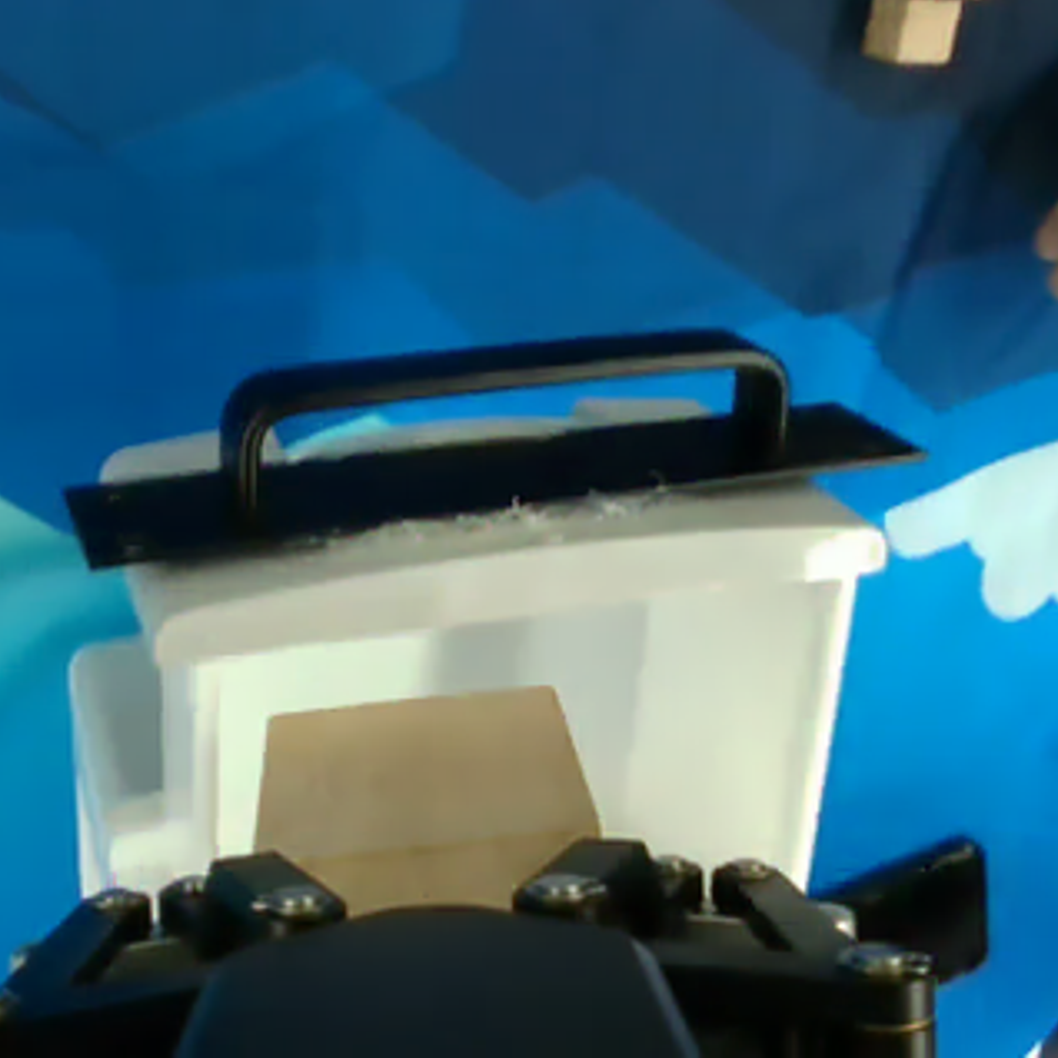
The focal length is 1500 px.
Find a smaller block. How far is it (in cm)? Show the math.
Location: (916, 21)
Opposite edges: (870, 29), (956, 29)
Size in the image = 956 − 870 = 86 px
Physical size ≈ 2.6 cm
Distance = focal length × physical size ÷ size in the image = 1500 × 2.6 ÷ 86 = 45.3 cm
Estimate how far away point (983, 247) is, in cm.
53.9
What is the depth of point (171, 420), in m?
0.46
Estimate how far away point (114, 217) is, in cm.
43.7
